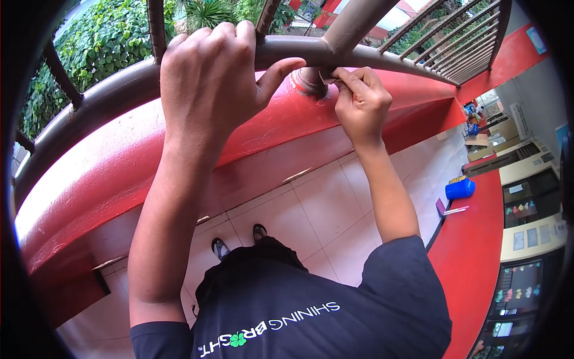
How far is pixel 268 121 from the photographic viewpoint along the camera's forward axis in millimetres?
236

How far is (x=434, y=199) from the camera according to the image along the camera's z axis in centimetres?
231.9

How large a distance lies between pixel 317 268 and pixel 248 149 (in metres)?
1.52

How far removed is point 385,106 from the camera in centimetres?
21.3

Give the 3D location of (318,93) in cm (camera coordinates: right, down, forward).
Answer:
(3.9, -13.6, 27.3)

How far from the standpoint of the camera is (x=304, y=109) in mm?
264

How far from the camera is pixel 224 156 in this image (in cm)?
20.2

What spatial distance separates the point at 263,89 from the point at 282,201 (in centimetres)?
136.9

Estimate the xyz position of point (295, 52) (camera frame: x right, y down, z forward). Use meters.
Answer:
(0.002, -0.145, 0.176)

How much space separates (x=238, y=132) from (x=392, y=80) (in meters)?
0.47

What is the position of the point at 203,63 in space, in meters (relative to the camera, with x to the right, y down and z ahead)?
(-0.068, -0.087, 0.107)

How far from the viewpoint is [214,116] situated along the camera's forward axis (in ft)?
0.44

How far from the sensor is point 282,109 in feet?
0.82

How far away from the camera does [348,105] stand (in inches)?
9.40

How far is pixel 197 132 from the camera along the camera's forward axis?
131 millimetres
